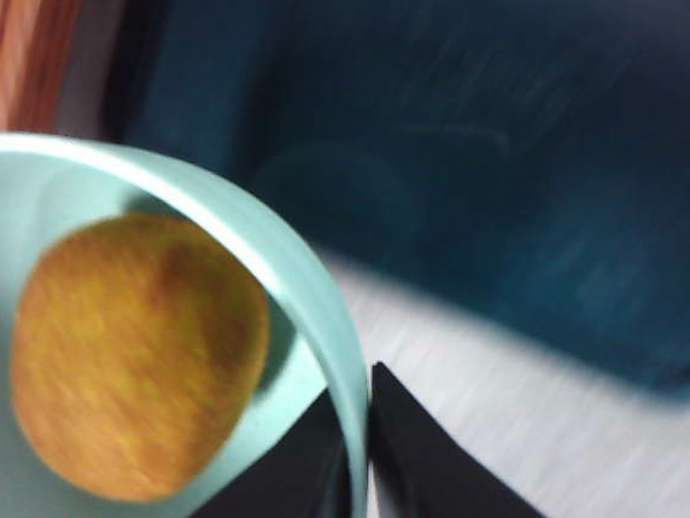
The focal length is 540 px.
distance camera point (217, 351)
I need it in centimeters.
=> 12.0cm
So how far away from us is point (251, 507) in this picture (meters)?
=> 0.071m
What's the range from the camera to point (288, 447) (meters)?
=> 0.086m
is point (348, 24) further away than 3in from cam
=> yep
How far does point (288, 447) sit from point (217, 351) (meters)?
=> 0.040m
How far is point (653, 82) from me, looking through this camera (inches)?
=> 7.3in
